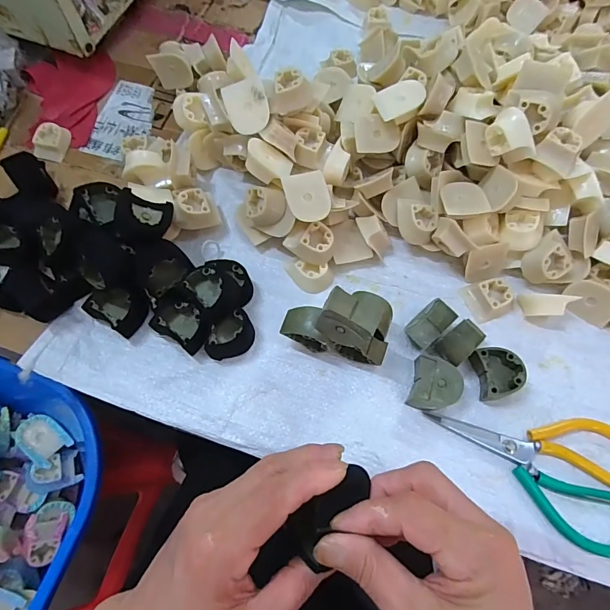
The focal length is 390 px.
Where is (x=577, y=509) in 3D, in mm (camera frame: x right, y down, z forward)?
(231, 173, 337)

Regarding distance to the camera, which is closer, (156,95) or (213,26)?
(156,95)

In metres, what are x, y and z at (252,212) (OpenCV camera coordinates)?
(-0.053, -0.093, 0.396)

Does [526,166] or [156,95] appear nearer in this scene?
[526,166]

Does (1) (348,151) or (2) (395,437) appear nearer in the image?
(2) (395,437)

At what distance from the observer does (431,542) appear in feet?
0.615

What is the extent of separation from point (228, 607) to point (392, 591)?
79 mm

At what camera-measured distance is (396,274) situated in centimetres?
42.4

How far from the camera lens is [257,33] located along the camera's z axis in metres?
0.554

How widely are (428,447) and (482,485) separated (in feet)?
0.175

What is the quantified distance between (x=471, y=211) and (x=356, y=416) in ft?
0.740

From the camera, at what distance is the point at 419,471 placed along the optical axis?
8.78 inches

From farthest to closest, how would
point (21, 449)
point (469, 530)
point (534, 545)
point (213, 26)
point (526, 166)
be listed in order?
point (213, 26), point (21, 449), point (526, 166), point (534, 545), point (469, 530)

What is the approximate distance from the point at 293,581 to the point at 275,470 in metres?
0.059

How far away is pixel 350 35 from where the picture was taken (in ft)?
1.847

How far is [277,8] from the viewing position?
1.877 feet

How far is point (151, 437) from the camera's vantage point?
2.871 feet

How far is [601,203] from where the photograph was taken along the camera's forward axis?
0.383m

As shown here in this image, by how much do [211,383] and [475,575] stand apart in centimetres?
25.6

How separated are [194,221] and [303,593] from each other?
32.5cm

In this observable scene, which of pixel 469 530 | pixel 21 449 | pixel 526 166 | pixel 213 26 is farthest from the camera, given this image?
pixel 213 26

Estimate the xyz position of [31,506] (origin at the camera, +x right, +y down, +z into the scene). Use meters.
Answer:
(-0.320, 0.235, 0.459)

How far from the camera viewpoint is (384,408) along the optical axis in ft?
1.202
